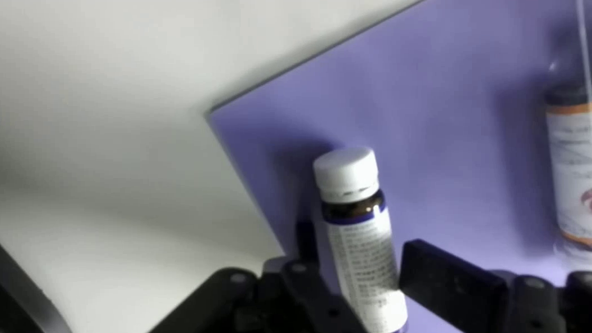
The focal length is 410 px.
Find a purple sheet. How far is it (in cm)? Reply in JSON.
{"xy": [424, 90], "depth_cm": 15.1}
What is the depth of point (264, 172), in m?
0.16
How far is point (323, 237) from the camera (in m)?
0.17
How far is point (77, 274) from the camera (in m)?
0.17
